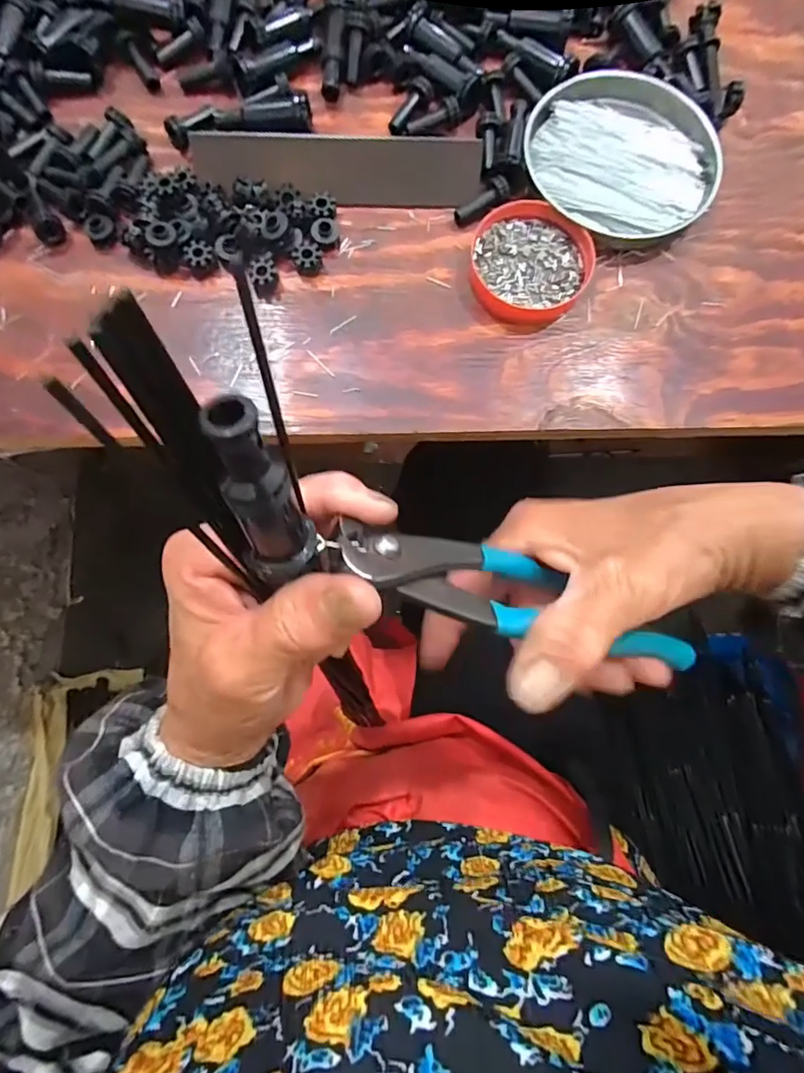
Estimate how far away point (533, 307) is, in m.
0.335
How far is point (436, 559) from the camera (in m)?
0.190
